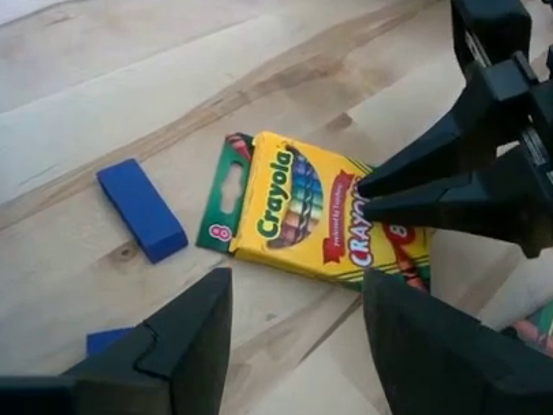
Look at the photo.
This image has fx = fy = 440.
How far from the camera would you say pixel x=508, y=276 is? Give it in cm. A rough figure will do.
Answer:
approx. 25 centimetres
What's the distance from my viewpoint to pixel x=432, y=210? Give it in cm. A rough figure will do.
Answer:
approx. 21 centimetres
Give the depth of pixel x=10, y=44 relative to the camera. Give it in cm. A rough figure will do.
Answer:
approx. 22 centimetres
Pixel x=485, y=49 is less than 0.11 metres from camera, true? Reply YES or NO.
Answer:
NO
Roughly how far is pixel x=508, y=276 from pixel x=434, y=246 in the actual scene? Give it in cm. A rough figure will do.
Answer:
approx. 5 centimetres
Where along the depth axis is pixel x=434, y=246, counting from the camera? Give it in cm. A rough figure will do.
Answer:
approx. 24 centimetres
